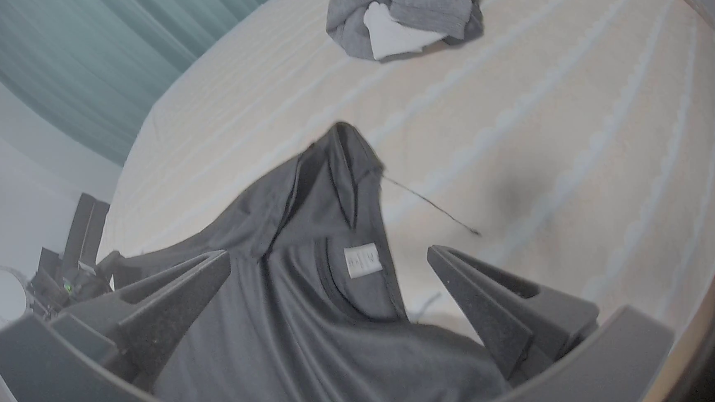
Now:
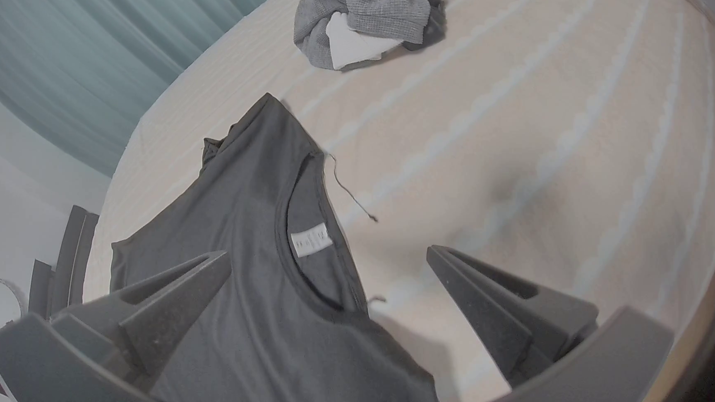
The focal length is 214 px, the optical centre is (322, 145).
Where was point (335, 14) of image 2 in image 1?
[373, 4]
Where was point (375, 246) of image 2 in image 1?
[428, 235]
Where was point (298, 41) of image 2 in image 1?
[330, 30]
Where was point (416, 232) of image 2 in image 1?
[468, 221]
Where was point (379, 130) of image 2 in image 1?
[426, 121]
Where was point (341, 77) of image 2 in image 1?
[381, 67]
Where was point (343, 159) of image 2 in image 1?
[391, 149]
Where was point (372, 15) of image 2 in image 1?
[419, 8]
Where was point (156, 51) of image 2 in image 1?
[169, 38]
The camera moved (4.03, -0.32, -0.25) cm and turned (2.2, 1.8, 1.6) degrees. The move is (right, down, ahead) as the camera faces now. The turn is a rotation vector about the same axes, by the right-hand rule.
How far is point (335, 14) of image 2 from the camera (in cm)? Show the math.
Match in image 1: (373, 4)
Lens distortion: too large to triangulate
Depth by eye ≈ 27.5 cm
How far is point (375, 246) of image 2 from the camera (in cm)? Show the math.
Match in image 1: (428, 235)
Lens distortion: too large to triangulate
Depth by eye ≈ 15.3 cm
